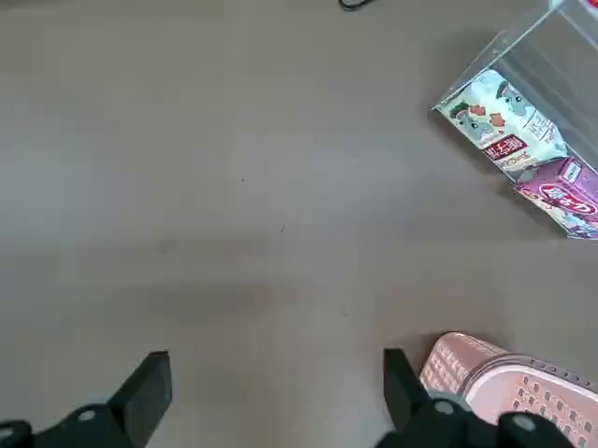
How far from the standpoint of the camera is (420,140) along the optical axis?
58.4cm

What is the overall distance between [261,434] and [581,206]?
2.004 feet

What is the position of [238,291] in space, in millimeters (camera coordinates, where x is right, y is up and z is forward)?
(-102, -110, 599)

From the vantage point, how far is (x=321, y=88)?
1.888 ft

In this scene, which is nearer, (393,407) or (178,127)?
(393,407)

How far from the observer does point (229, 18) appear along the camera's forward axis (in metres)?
0.566

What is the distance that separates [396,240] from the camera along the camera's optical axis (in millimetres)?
596

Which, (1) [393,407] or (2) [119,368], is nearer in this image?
(1) [393,407]

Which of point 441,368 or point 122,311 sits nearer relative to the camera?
point 441,368

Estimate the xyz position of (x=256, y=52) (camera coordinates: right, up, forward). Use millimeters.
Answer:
(-69, 274, 570)

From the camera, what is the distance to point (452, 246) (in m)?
0.599

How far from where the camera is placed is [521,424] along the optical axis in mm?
88

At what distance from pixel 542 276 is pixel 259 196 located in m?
0.494

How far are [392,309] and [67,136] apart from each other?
0.601 metres

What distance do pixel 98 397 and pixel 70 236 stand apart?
27.7 centimetres

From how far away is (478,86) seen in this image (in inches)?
18.59

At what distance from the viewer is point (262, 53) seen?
0.571 m

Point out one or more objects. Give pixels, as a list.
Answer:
- pink basket (505, 372)
